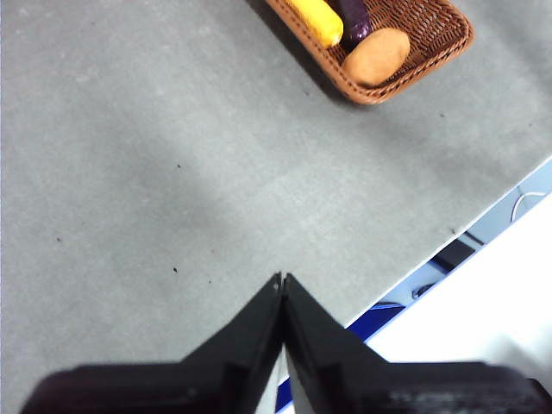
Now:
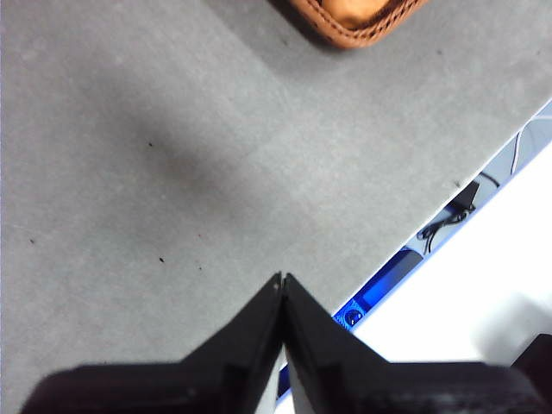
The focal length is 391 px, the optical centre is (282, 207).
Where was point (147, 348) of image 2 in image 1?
[150, 351]
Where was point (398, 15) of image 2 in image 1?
[407, 80]
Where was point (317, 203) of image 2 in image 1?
[323, 234]
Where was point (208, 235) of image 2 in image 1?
[220, 252]
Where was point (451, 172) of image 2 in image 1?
[447, 220]
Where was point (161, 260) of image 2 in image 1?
[175, 269]
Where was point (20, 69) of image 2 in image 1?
[72, 89]
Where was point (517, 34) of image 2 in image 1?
[512, 107]
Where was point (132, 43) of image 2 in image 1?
[174, 79]
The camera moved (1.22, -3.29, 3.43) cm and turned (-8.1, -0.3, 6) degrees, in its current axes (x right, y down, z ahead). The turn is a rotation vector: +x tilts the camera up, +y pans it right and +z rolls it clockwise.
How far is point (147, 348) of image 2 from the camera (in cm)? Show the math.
Same point in image 1: (150, 351)
Lens distortion: small
Corrected for the turn = (150, 351) rotated by (8.1, 0.3, -6) degrees = (170, 303)
Disparity in y = 303 − 348 = -45 px
Pixels from centre = 303 − 207 = 96 px
Depth = (focal length × move down − pixels from centre × move ahead) ÷ disparity = (391 × (-3.29) − 96 × 3.43) ÷ (-45) = (-1286.39 − 329.28) ÷ (-45) = -1615.67 ÷ (-45) = 35.9 cm
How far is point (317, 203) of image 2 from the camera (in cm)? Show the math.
Same point in image 1: (323, 234)
Lens distortion: small
Corrected for the turn = (323, 234) rotated by (8.1, 0.3, -6) degrees = (325, 174)
Disparity in y = 174 − 203 = -29 px
Pixels from centre = 174 − 207 = -33 px
Depth = (focal length × move down − pixels from centre × move ahead) ÷ disparity = (391 × (-3.29) − (-33) × 3.43) ÷ (-29) = (-1286.39 − (-113.19)) ÷ (-29) = -1173.2 ÷ (-29) = 40.5 cm
